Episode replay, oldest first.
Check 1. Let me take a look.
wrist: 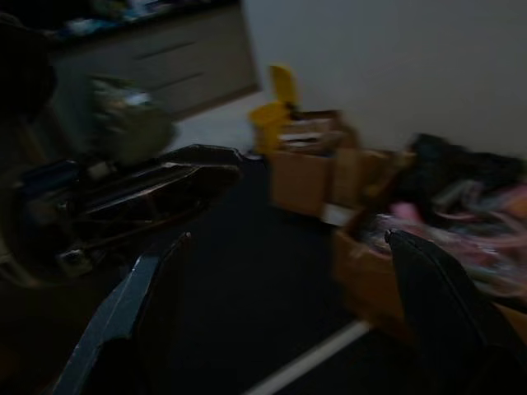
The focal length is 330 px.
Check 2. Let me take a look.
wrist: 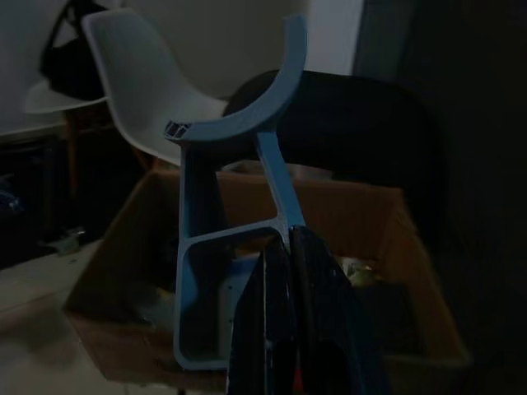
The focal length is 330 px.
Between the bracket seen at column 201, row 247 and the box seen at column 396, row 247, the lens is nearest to the bracket.
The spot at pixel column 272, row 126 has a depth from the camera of 12 cm.
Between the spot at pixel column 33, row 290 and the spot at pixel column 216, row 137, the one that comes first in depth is the spot at pixel column 216, row 137.
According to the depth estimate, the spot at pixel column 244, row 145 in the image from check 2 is 12 cm from the camera.
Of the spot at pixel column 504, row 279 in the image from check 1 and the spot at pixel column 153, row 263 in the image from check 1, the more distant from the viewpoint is the spot at pixel column 504, row 279 in the image from check 1.
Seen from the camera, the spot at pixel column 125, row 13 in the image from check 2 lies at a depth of 95 cm.
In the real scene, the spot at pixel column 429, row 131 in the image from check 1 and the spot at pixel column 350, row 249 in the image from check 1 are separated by 42 cm, point to point.
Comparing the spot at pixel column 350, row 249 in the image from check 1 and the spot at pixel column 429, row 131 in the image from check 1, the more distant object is the spot at pixel column 429, row 131 in the image from check 1.
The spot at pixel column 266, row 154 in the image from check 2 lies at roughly 12 cm from the camera.
